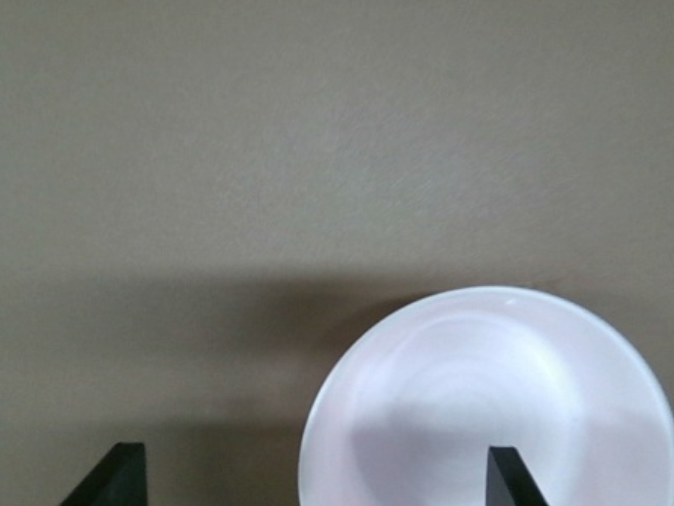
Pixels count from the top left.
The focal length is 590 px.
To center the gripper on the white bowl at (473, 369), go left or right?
Right.
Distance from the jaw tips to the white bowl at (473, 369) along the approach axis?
68 mm.
